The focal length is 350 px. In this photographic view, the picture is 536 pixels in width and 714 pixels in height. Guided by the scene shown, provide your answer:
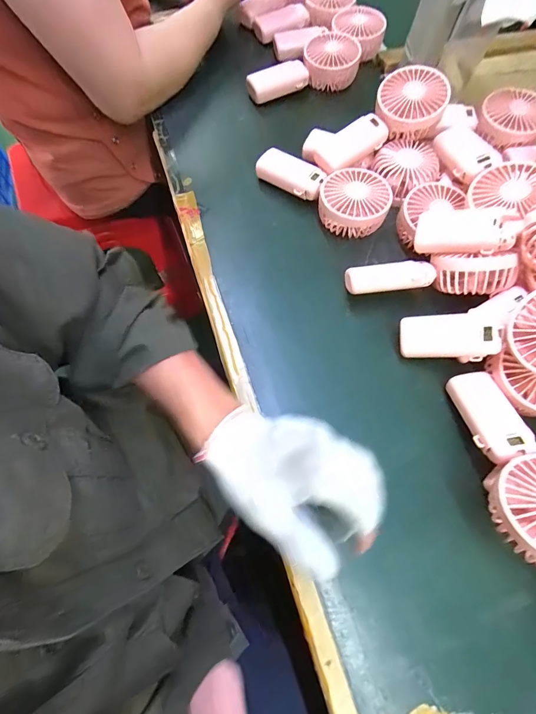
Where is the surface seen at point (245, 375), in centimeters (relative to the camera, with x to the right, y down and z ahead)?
(-2.4, 2.0, 37.9)

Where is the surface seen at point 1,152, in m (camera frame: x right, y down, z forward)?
(-0.952, -0.731, 1.237)

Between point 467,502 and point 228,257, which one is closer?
point 467,502

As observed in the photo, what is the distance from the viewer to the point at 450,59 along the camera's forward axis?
477 mm

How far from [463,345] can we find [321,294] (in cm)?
16.0

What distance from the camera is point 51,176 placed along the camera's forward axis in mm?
686

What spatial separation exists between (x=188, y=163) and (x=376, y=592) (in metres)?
0.606

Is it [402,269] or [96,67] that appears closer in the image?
[402,269]

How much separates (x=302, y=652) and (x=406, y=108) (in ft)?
2.348

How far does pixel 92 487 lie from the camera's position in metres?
0.261

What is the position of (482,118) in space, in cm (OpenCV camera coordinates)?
(29.4, -32.8, 47.5)

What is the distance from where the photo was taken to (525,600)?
12.35 inches

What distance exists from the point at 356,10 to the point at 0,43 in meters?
0.538

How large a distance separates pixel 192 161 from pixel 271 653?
718mm

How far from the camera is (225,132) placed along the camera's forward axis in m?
0.555

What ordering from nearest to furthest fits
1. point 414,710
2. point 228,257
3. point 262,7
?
point 414,710 < point 228,257 < point 262,7

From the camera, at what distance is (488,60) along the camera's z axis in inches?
22.98

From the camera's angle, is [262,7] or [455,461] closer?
[455,461]

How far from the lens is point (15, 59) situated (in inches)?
19.12

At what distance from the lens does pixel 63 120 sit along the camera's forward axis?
57.3cm

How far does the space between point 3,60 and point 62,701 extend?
2.428ft

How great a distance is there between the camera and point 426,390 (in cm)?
38.4

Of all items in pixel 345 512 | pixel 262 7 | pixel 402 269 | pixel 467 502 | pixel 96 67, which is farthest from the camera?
pixel 262 7
